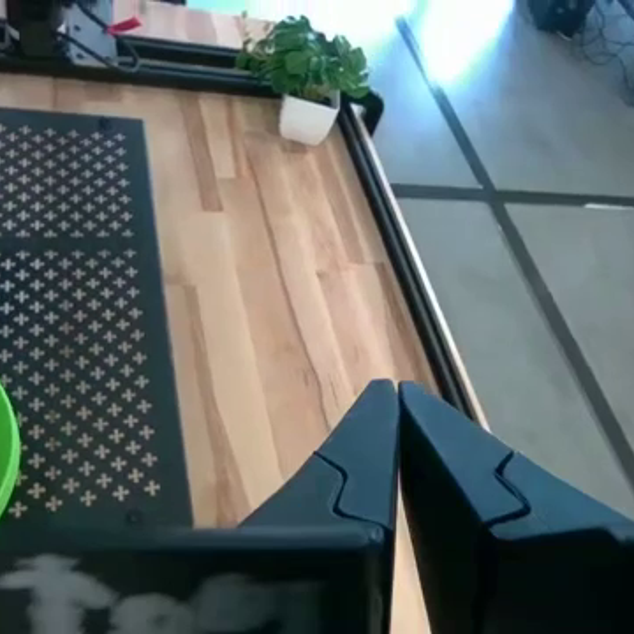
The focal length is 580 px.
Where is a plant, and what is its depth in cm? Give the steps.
Pixel: (309, 64)
Edges: (262, 39), (365, 94)
Apparent size = √((365 − 262)² + (94 − 39)²) = 117 px
True size ≈ 13.1 cm
Depth = focal length × true size / apparent size = 580 × 13.1 / 117 = 64.9 cm
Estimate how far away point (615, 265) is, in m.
2.296
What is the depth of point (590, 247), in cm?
231.2
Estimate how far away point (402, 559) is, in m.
0.487
